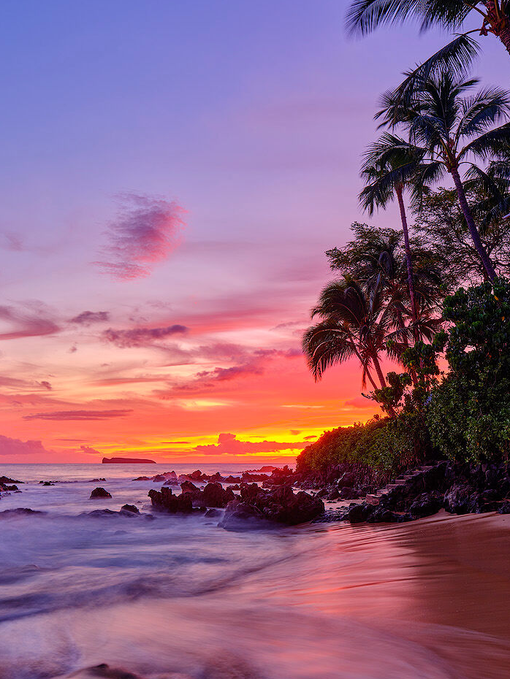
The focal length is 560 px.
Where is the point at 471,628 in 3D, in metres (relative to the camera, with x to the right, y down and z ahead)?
(1.84, 2.44, 4.62)

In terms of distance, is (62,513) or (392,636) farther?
(62,513)

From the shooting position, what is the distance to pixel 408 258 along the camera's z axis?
80.8 feet

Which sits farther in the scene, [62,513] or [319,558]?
[62,513]

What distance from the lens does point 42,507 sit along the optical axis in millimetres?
21806

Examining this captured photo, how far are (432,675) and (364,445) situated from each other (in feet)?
65.2

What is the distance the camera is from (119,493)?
28958mm

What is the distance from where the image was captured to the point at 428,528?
10.2m

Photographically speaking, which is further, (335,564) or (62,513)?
(62,513)

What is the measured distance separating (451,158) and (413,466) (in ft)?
39.3

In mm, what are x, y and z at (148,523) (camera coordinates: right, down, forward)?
(-3093, 5462, 16711)

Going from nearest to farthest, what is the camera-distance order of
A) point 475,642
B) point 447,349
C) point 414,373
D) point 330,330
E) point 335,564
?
point 475,642 < point 335,564 < point 447,349 < point 414,373 < point 330,330

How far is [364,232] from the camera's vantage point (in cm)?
3125

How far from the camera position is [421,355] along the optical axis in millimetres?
16810

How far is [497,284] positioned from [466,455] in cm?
545

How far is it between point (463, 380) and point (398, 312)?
14966 millimetres

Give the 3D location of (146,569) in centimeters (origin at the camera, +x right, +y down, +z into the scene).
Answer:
(-186, 402, 983)

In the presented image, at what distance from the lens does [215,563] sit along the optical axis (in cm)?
1043

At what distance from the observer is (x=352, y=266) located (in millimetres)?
31358

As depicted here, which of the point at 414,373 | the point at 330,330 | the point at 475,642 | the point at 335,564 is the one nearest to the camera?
the point at 475,642

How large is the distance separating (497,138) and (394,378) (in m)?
10.1

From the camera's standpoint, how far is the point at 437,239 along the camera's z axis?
27.1 meters

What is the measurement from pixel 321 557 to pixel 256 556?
1660mm
